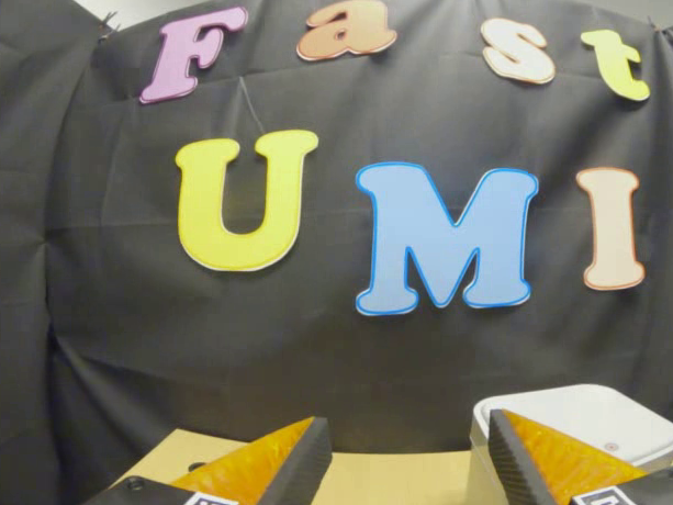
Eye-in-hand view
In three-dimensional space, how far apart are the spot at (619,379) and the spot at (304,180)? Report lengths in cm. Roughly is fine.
about 97 centimetres
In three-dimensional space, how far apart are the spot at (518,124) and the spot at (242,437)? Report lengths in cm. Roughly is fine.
about 111 centimetres
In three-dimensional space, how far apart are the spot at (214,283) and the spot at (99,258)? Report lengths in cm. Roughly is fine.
about 39 centimetres
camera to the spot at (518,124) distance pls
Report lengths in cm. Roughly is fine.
about 71 centimetres
